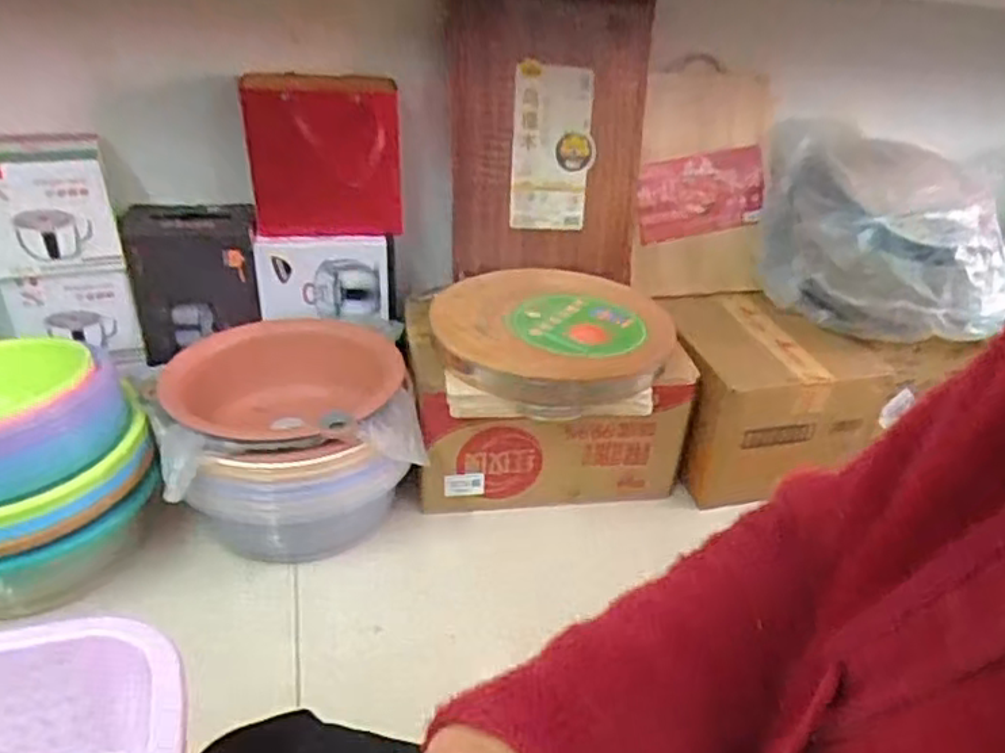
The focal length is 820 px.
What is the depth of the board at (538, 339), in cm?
121.9
